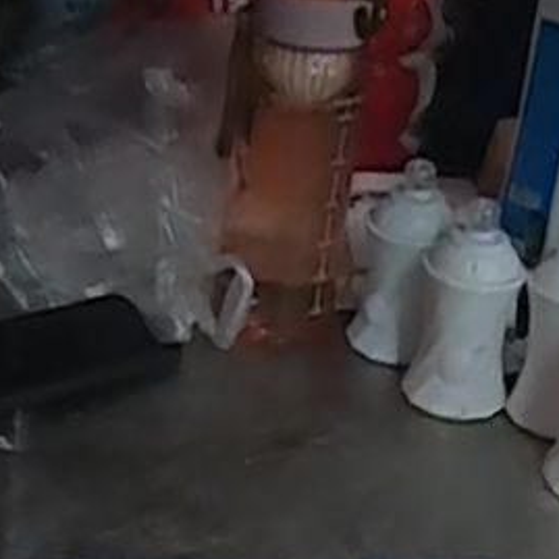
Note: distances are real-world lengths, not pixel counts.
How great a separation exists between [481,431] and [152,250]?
225 mm

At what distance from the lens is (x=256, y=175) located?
0.725 metres

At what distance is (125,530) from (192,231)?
202 millimetres

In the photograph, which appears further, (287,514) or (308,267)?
(308,267)

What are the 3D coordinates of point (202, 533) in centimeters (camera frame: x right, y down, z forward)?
(-3.7, 12.3, 58.8)

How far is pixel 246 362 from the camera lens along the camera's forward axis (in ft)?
2.405

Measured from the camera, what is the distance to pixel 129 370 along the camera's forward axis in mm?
712

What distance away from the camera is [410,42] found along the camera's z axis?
1026mm

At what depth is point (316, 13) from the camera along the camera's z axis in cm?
68.6

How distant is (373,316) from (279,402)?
9.1 centimetres

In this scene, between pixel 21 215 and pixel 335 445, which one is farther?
pixel 21 215

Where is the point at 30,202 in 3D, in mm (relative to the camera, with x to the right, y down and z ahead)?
(-151, -47, 739)

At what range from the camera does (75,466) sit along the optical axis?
24.70 inches

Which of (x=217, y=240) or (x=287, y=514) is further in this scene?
(x=217, y=240)

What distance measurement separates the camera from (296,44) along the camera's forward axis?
688 mm

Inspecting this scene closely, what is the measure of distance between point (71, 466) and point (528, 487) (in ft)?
0.777

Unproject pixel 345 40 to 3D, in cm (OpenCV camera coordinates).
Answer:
(3.7, -13.2, 68.7)

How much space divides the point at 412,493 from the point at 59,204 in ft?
0.916

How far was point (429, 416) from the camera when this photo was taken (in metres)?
0.695

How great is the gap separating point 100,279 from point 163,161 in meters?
0.086

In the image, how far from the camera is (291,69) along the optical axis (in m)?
0.687
